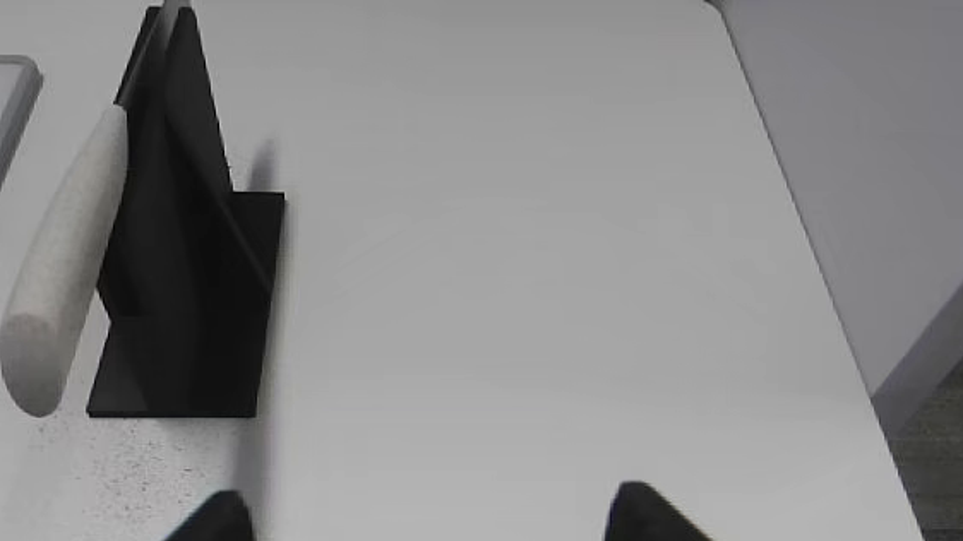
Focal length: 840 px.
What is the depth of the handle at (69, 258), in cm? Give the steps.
True span: about 2.2 cm
Edge pixels: (31, 246), (99, 268)
Span in pixels = sqrt((99 - 31)^2 + (268 - 246)^2) = 71 px
Distance from the camera = focal length * true span / span in pixels = 840 * 2.2 / 71 = 26.0 cm
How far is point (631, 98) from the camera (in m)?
0.551
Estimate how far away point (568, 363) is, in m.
0.424
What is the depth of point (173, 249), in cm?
36.5
